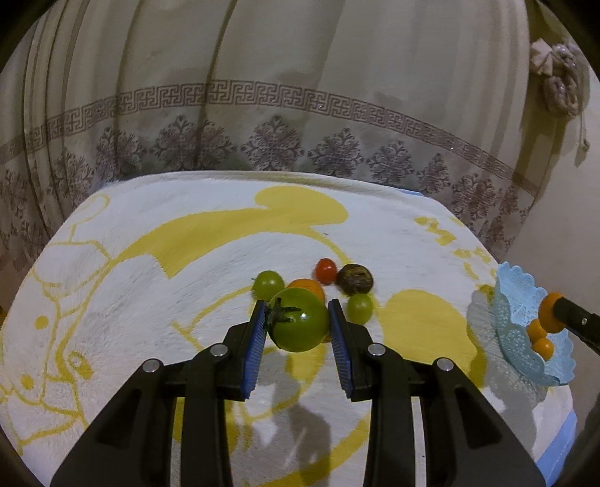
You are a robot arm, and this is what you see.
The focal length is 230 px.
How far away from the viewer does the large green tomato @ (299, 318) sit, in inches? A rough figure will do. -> 4in
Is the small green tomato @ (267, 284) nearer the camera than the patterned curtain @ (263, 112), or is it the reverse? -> The small green tomato
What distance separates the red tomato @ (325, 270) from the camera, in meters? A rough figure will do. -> 0.24m
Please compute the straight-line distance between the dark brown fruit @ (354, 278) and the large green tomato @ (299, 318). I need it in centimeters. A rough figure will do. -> 15cm
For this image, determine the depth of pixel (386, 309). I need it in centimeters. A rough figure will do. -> 24cm
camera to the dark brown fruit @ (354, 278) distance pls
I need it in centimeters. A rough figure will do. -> 24cm
